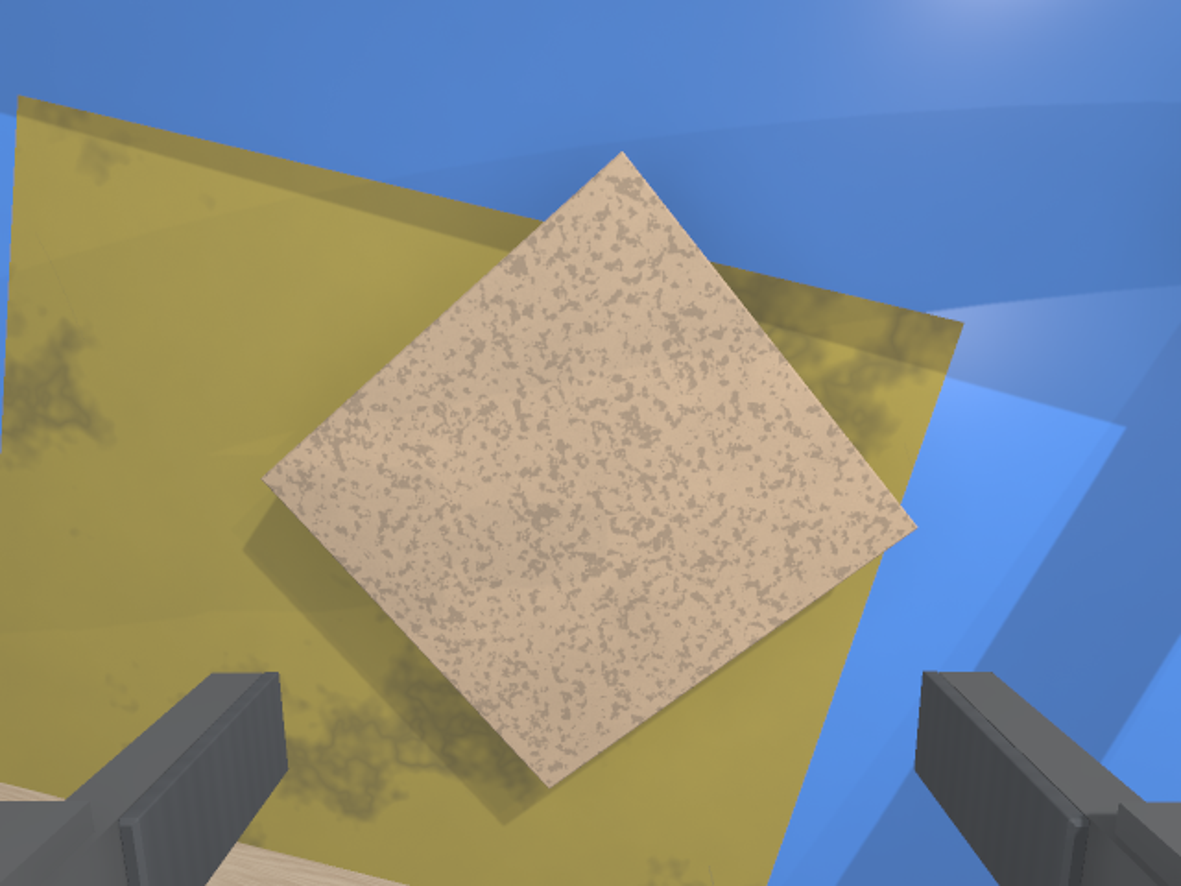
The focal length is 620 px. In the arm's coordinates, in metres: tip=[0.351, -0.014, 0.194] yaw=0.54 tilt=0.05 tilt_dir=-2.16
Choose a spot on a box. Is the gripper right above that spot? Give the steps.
Box: at (589, 480)
Where the gripper would land: (612, 511)
Gap right in the picture ≈ -0.008 m
Gap up in the picture ≈ 0.010 m
Picture right, in the arm's axes = (cos(yaw), sin(yaw)) = (cos(0.54), sin(0.54)) = (0.858, 0.514)
Picture up, in the arm's axes = (-sin(yaw), cos(yaw)) = (-0.514, 0.858)
Move = gap right · picture right + gap up · picture up = -0.008 · (0.858, 0.514) + 0.010 · (-0.514, 0.858) = (-0.012, 0.004) m
Goal = tip + move = (0.351, -0.014) + (-0.012, 0.004) = (0.339, -0.010) m
Distance to move = √((-0.012)² + 0.004²) = 0.013 m
Lined up (within 0.02 m)? 0.013 < 0.02, so yes
